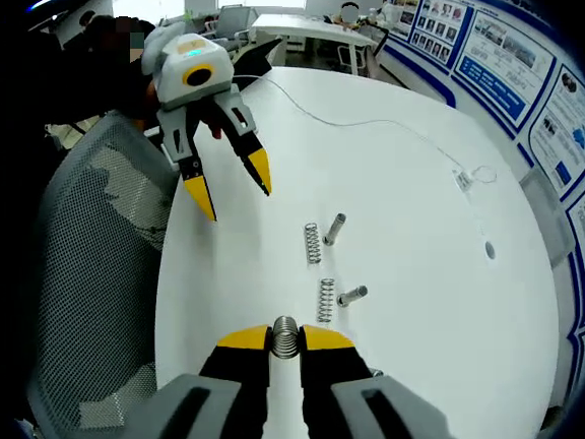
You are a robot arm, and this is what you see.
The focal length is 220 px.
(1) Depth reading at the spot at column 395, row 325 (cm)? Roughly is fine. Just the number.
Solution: 23
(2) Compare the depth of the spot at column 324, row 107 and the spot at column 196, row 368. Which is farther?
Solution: spot at column 324, row 107
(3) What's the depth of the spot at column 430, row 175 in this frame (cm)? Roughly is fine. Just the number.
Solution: 38
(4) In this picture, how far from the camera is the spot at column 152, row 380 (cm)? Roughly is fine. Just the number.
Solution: 18
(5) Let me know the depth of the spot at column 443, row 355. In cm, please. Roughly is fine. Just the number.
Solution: 20
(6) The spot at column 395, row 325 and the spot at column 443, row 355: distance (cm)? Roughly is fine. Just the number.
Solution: 11
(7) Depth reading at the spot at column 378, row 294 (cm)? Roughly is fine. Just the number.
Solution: 25
